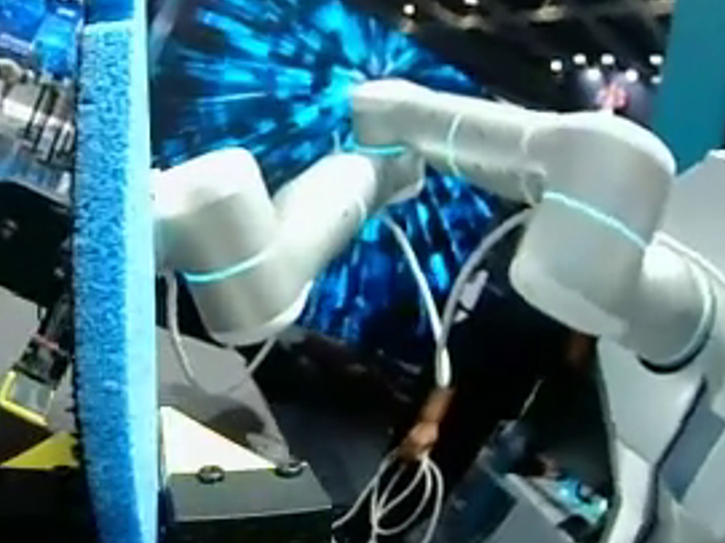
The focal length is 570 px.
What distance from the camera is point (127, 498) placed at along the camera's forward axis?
6.2 cm

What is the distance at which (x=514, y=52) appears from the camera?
6.581m

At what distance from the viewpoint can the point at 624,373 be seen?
0.669 meters

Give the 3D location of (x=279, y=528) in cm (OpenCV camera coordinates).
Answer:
(-0.9, 3.5, 7.1)

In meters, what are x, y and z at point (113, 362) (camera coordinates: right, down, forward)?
(-0.027, 0.011, 0.058)

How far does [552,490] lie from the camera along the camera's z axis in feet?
4.447

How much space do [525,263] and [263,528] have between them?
48.2 centimetres

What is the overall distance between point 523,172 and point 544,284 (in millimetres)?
123

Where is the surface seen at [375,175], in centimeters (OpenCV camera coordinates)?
(1.9, -12.1, 72.0)

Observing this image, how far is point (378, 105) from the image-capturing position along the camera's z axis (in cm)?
73.3

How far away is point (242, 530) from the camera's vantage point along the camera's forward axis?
0.070 meters

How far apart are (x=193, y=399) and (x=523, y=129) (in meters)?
0.611

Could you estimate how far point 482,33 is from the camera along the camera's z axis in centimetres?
644.3

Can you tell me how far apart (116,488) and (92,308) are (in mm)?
23

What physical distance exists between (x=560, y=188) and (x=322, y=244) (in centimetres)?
24.8

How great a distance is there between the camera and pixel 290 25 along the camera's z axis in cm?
267.4

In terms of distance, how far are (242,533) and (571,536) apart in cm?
129.7

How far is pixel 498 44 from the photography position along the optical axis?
6512 mm
